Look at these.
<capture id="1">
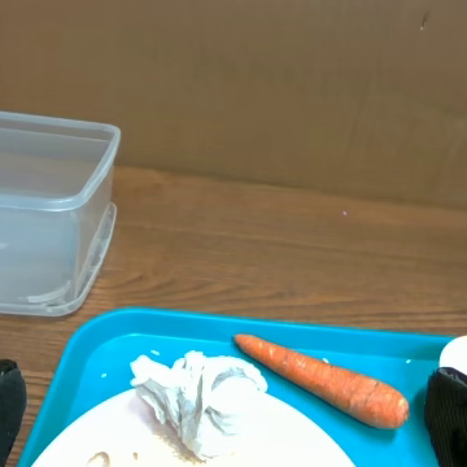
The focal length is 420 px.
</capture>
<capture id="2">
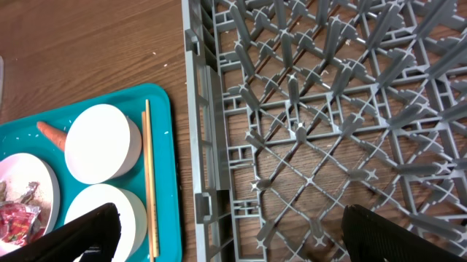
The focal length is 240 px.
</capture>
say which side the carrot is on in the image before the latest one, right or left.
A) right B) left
A

